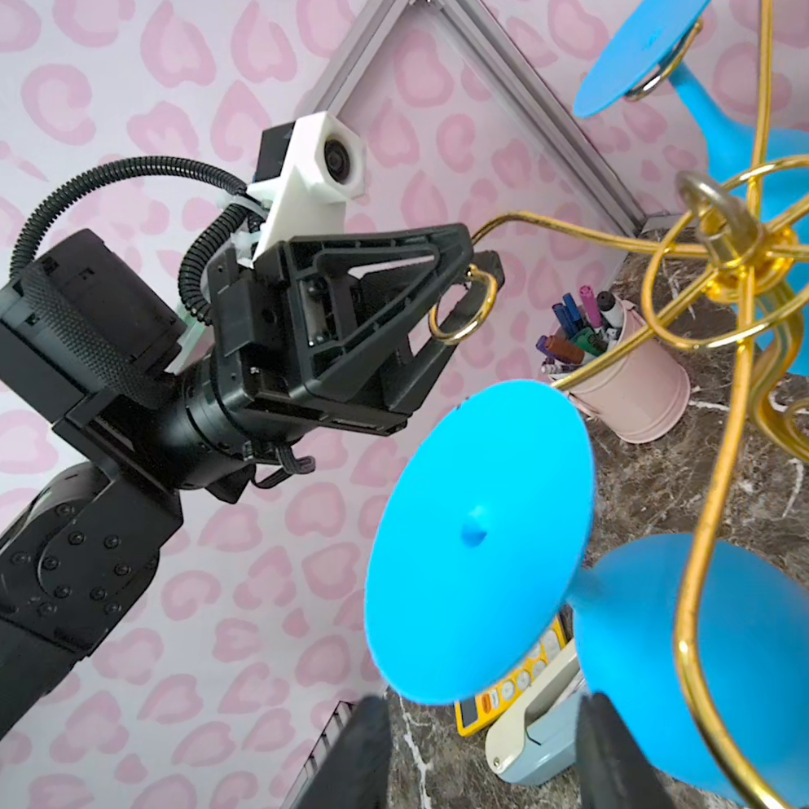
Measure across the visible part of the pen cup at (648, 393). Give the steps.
Real span: about 9.4 cm
Opposite edges: (602, 421), (685, 371)
Apparent span = sqrt((685 - 602)^2 + (421 - 371)^2) = 97 px
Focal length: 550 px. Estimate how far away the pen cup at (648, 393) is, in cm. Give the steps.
Distance = focal length * real span / apparent span = 550 * 9.4 / 97 = 53.3 cm
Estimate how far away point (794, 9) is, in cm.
41.6
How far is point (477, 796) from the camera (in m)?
0.51
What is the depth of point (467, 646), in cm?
11.5
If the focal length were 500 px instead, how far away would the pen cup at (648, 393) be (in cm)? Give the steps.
Distance = focal length * real span / apparent span = 500 * 9.4 / 97 = 48.5 cm
